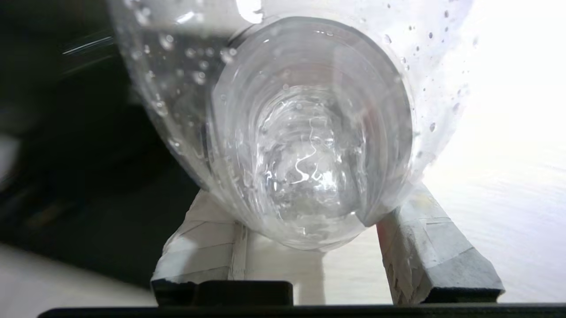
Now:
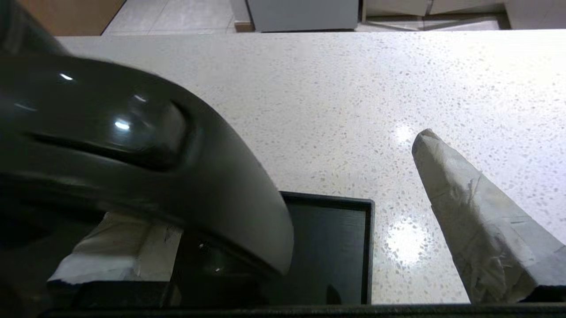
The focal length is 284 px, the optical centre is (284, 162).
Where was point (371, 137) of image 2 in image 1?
out of view
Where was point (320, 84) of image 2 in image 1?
out of view
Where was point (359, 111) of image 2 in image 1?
out of view
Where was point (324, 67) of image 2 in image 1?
out of view
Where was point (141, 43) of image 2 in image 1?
out of view
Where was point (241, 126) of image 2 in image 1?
out of view
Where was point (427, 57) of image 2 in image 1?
out of view
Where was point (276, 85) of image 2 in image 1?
out of view
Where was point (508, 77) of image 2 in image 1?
out of view
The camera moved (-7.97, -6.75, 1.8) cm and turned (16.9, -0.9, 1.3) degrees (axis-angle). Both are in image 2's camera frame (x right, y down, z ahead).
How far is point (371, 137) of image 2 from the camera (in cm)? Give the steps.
Match in image 1: out of view, so can't triangulate
Depth by eye ~ 30.2 cm
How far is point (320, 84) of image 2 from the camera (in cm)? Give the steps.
Match in image 1: out of view, so can't triangulate
Depth by eye ~ 35.2 cm
